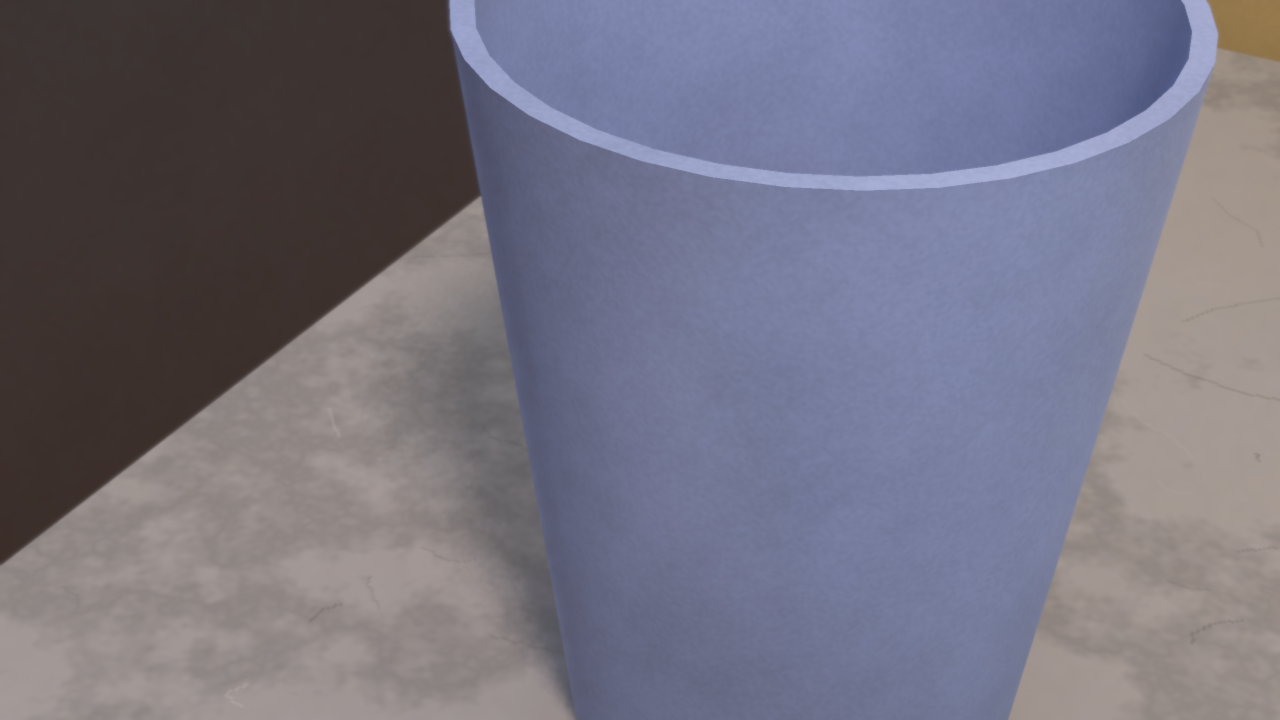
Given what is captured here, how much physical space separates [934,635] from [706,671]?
0.096ft

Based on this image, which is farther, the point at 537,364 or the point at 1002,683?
the point at 1002,683

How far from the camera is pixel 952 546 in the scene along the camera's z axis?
0.875 feet

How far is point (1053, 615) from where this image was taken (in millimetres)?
341

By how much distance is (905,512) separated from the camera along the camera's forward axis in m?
0.260

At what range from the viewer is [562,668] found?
330mm

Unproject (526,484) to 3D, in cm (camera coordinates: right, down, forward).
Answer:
(-1.9, 2.1, 36.8)

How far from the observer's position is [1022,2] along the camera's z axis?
0.976 feet

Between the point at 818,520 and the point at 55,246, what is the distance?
0.483 metres

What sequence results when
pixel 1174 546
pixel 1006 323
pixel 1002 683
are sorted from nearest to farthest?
pixel 1006 323 < pixel 1002 683 < pixel 1174 546

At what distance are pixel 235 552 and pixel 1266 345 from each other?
190 mm

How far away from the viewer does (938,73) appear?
30.9 centimetres

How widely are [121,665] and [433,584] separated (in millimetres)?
49

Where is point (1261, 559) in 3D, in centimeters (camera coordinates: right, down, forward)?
(10.0, 3.2, 35.3)

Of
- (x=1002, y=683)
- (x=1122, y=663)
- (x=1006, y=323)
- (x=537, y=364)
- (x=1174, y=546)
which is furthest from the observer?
(x=1174, y=546)

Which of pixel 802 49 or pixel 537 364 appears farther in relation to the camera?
pixel 802 49

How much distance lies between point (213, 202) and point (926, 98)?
1.592ft

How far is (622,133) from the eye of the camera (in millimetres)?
309

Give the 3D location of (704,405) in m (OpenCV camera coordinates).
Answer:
(0.007, 0.005, 0.251)

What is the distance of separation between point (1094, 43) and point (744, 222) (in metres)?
0.079

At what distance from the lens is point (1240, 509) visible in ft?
1.193

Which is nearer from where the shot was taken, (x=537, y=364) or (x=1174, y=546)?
(x=537, y=364)

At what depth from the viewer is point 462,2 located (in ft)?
0.870
